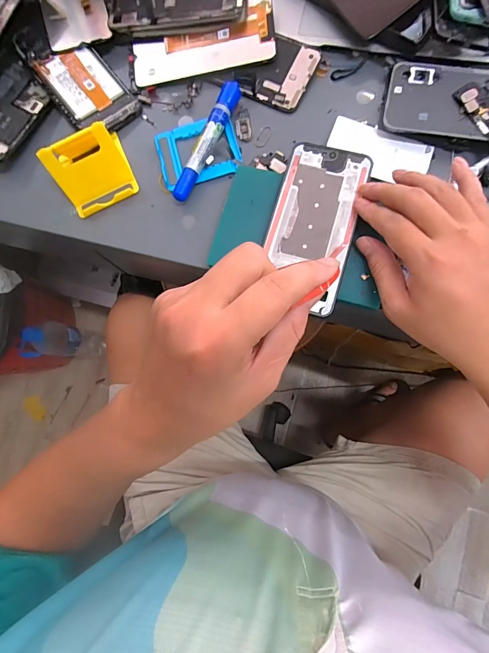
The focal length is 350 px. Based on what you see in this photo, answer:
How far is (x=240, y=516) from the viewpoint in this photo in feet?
1.039

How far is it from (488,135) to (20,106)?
1.576ft

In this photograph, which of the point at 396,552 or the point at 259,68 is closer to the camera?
the point at 259,68

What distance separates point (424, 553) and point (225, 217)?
524 mm

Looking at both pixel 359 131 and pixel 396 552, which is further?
pixel 396 552

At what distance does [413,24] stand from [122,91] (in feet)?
1.004

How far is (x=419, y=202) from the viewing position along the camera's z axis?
26.6 cm

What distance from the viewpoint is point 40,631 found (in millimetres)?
195

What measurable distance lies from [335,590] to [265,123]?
42.1 cm

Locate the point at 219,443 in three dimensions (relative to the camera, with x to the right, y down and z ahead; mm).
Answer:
(-40, 185, 550)

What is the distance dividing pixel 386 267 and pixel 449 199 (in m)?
0.067

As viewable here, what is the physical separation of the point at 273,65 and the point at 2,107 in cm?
29.6

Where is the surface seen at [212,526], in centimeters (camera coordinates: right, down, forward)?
(-2.7, 16.7, 29.0)

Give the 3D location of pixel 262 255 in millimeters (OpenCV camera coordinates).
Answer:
(10, -39, 190)

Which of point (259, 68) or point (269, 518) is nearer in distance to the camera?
point (269, 518)

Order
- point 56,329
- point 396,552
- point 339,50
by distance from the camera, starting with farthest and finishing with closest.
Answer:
point 56,329 > point 396,552 > point 339,50

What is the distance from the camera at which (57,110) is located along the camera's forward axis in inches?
15.42

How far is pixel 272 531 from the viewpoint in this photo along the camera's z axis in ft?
1.003

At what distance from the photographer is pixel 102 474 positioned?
237mm

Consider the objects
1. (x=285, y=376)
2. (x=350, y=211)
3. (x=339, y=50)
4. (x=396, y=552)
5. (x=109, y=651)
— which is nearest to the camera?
(x=109, y=651)

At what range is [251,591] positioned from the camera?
0.747 ft

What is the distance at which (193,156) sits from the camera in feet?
1.147

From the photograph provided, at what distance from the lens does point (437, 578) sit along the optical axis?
0.902 meters
